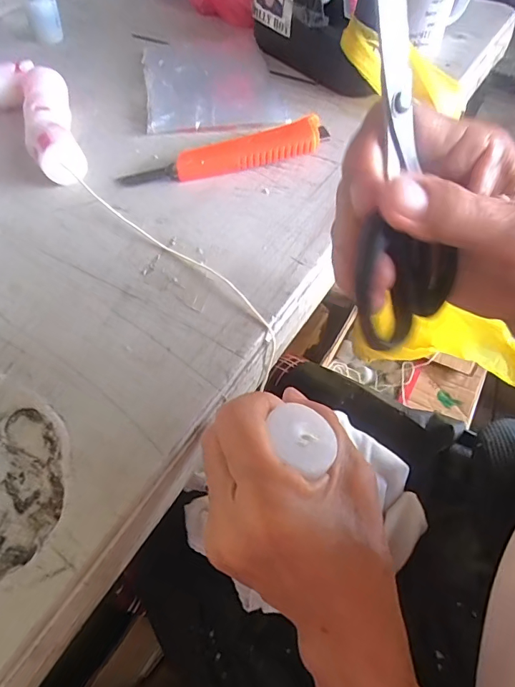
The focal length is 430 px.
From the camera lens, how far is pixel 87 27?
1.990 feet

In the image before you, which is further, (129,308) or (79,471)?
(129,308)

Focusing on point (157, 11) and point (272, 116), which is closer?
point (272, 116)

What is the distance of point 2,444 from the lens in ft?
0.80

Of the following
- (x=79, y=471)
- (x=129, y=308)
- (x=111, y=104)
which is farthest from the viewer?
(x=111, y=104)

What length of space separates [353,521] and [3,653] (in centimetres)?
16.2

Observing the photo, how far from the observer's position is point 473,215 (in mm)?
153

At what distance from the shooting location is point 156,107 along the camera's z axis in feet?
1.41

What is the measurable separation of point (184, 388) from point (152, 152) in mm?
246

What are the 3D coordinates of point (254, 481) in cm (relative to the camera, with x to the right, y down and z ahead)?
(-0.1, 5.3, 16.8)

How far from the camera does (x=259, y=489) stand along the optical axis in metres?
0.17

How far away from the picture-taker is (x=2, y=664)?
0.19m

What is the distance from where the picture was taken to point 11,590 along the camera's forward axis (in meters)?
0.20

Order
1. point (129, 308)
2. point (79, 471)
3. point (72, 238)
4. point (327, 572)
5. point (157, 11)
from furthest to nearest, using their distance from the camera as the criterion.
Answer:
point (157, 11) > point (72, 238) > point (129, 308) > point (79, 471) > point (327, 572)

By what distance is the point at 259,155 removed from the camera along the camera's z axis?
1.196 ft

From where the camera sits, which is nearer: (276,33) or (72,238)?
(72,238)

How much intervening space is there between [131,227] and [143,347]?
0.11 metres

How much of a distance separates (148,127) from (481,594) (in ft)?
1.52

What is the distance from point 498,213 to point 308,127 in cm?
26.0

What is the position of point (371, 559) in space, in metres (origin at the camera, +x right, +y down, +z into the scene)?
(0.047, 0.088, 0.177)

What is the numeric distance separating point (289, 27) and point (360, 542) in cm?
51.6

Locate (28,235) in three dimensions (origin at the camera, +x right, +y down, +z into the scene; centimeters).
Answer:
(-17.5, -8.3, 33.2)

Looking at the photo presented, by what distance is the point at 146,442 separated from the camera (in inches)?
9.41
